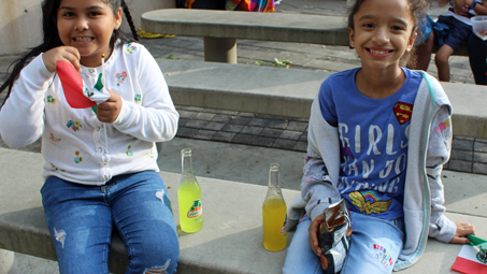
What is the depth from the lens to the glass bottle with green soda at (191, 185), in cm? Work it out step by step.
Edge pixels: (186, 148), (192, 233)
True span across the view: about 32.7 cm
Span in the image = sqrt((192 - 186)^2 + (233 - 148)^2) = 85 px
Focal length: about 520 px
Distance from the camera = focal length * true span / span in the image = 520 * 32.7 / 85 = 200.0 cm
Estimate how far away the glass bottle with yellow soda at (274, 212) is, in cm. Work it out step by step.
Edge pixels: (274, 163), (274, 251)
True span across the view: about 32.0 cm
Span in the image = 251 - 163 = 88 px
Distance from the camera = focal length * true span / span in the image = 520 * 32.0 / 88 = 189.1 cm
